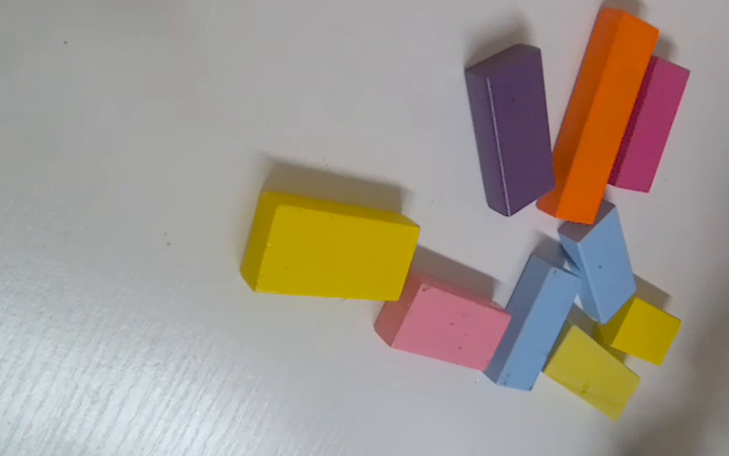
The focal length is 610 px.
Query: Tell me the distance from the viewpoint to the surface at <508, 43>. (Unit: centimetres) Use a full sentence.
Result: The surface at <508, 43> lies at roughly 23.6cm from the camera.
Query: What's farther from the viewpoint: the surface at <194, 260> or the surface at <578, 186>? Use a full sentence.
Result: Of the surface at <194, 260> and the surface at <578, 186>, the one farther from the camera is the surface at <578, 186>.
Query: Depth estimate for the surface at <280, 19>, please. (Unit: centimetres) Use a full sentence.
Result: The camera sees the surface at <280, 19> at a depth of 19.2cm.
Query: Guess how far the surface at <76, 291> is from the lens. (Unit: centimetres) Use a full sentence.
Result: In this image, the depth of the surface at <76, 291> is roughly 19.3cm.
Query: the camera and the surface at <110, 270> less than 30cm apart? (yes/no)
Result: yes
Query: Less than 50cm between the lens and the surface at <595, 217>? (yes/no)
Result: yes
Query: how far is the surface at <76, 291> from the surface at <280, 19> in real life
(Unit: centimetres) Use a full sentence.
Result: The segment joining the surface at <280, 19> and the surface at <76, 291> has a length of 9.9cm.
Query: I'd like to know the distance between the surface at <508, 43> and the surface at <110, 270>. (Unit: centimetres) Use a full sentence.
Result: The straight-line distance between the surface at <508, 43> and the surface at <110, 270> is 16.2cm.
